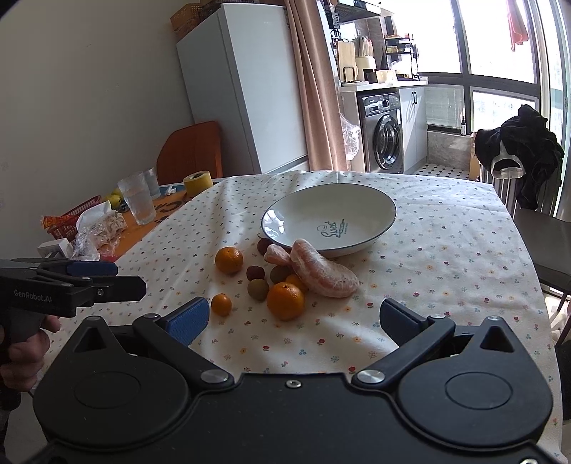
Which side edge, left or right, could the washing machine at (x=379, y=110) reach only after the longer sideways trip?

left

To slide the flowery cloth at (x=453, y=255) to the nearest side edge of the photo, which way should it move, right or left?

right

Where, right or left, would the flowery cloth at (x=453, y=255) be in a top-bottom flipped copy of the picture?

right

